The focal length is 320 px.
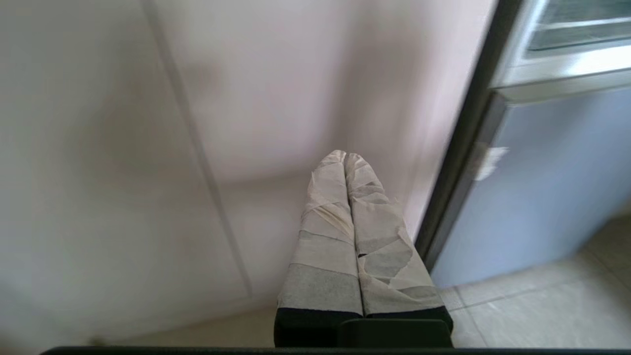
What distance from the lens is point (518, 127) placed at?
62.4 cm

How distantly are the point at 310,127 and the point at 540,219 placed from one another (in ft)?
2.474

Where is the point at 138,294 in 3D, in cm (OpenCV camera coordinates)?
(-44.6, 29.8, 84.0)

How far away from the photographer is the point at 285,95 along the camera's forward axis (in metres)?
0.553

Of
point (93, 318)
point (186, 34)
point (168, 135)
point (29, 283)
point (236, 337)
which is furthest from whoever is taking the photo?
point (236, 337)

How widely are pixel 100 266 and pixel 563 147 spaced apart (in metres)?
1.061

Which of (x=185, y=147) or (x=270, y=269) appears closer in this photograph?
(x=185, y=147)

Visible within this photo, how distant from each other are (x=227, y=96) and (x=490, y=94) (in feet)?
1.642

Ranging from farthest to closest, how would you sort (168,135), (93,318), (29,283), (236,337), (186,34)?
(236,337) → (93,318) → (29,283) → (168,135) → (186,34)

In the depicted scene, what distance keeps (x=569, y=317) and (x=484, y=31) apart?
1.053 metres

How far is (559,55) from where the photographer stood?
0.621m

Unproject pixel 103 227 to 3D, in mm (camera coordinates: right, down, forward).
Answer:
(-419, 99, 657)

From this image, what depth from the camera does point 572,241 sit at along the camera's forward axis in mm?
1108

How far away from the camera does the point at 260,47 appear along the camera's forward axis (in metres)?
0.487

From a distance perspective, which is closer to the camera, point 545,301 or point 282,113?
point 282,113

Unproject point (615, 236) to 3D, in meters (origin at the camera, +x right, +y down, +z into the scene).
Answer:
(1.206, 0.233, 1.278)

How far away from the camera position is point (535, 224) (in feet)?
3.079

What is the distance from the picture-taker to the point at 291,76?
532mm

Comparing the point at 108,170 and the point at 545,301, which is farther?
the point at 545,301

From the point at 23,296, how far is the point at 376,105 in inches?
34.33

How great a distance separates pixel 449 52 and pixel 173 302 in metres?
0.915

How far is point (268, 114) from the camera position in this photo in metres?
0.571

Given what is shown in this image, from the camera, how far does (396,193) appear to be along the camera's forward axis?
811mm
